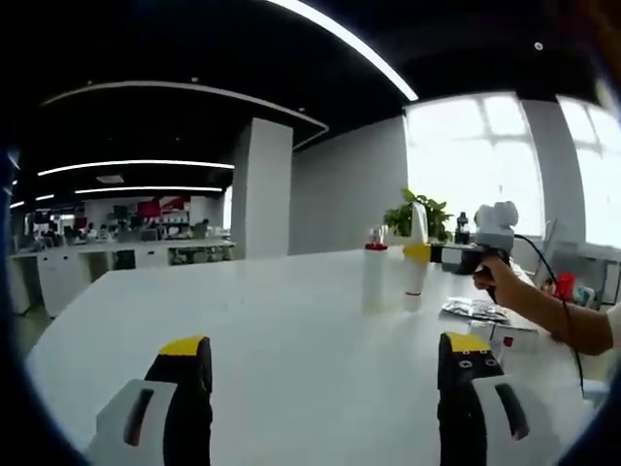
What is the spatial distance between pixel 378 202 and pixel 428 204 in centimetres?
177.8

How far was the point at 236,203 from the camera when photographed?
9.412 ft

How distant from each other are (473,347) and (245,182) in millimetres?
2918

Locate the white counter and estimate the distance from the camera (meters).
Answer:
(291, 341), 0.275 meters

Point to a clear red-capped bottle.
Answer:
[374,280]

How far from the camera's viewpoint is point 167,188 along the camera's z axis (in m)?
4.201

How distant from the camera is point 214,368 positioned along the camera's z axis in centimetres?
18.8

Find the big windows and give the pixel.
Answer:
(505,155)

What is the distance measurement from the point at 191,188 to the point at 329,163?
360.1 centimetres

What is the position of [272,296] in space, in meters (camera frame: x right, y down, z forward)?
(-0.117, 0.125, 0.477)

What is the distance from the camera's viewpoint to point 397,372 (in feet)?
0.636

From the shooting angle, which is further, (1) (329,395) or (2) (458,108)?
(2) (458,108)

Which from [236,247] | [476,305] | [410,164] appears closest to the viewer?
[476,305]

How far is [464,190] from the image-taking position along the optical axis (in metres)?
1.818

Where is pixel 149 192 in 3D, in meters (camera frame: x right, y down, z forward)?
(-4.563, -1.390, 3.934)

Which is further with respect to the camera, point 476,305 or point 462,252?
point 476,305

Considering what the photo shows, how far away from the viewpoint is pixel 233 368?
0.195 meters

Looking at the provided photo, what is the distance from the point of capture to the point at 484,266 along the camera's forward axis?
25.8cm

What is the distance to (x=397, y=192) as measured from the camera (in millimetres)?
2434

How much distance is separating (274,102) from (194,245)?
2.153 meters
